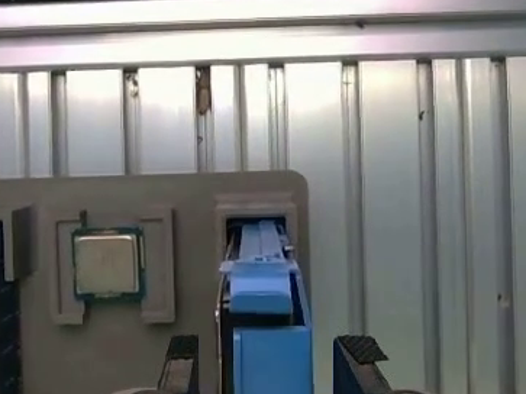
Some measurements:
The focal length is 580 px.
Would the square CPU chip at [106, 252] go between two walls 20 mm apart?
a) No b) Yes
a) No
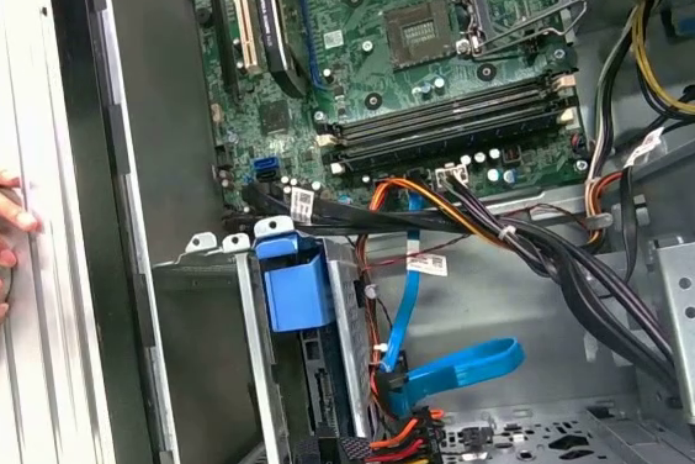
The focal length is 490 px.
Would the blue block at [296, 289] go between two walls 60 mm apart?
a) No b) Yes
b) Yes
